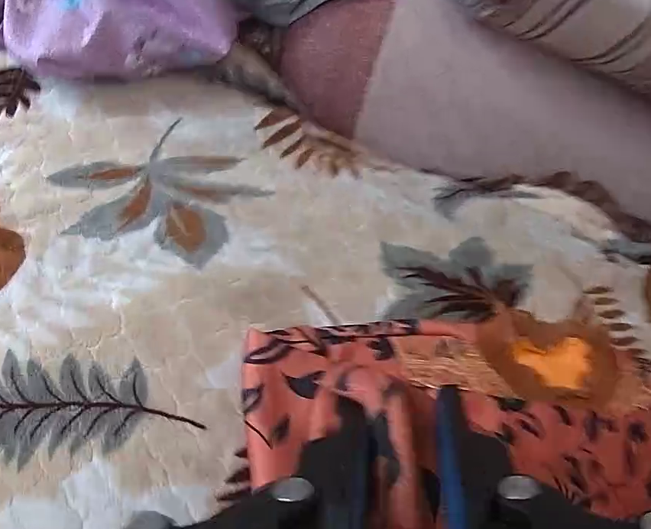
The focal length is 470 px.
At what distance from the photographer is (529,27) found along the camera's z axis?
393 millimetres

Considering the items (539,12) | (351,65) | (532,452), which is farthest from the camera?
(351,65)

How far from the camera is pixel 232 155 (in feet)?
1.332

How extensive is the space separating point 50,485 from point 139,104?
0.318 m

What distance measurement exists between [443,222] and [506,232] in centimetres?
7.5

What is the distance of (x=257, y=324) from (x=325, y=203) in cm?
14.3

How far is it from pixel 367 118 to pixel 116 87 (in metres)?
0.259

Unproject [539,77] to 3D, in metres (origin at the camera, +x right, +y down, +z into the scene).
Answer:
(0.233, -0.213, 0.457)

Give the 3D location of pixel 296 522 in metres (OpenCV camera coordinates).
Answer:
(-0.006, 0.044, 0.072)

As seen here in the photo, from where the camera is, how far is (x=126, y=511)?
8.20 inches

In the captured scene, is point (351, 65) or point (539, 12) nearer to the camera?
point (539, 12)

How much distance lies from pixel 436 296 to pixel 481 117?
0.754 ft

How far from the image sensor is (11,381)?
8.97 inches

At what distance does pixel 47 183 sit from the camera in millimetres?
323

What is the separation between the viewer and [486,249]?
432 mm

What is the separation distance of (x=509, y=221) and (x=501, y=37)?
20.4cm

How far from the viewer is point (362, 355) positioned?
30.4 centimetres

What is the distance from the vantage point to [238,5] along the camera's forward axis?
1.340 feet

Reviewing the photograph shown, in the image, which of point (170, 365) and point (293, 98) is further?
point (293, 98)

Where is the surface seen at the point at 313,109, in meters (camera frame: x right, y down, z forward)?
(-0.016, -0.164, 0.480)

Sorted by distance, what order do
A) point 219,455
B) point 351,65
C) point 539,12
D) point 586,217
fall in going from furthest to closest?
point 586,217 → point 351,65 → point 539,12 → point 219,455

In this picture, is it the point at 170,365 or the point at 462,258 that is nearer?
the point at 170,365

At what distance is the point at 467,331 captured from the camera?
1.116ft
